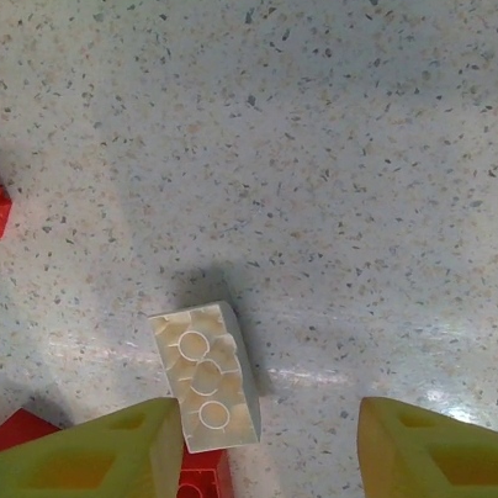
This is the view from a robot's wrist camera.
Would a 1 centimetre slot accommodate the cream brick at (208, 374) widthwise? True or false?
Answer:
False.
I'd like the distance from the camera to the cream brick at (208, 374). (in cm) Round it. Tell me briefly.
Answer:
From the lens, the cream brick at (208, 374) is about 20 centimetres away.
